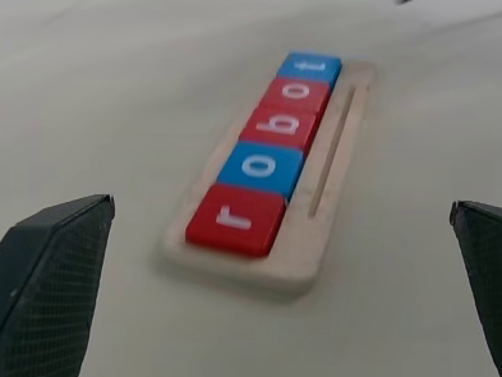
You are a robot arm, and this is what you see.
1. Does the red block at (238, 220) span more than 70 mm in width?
No
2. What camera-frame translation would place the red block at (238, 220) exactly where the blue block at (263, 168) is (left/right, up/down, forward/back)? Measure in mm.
10 mm to the right, 19 mm up and 24 mm forward
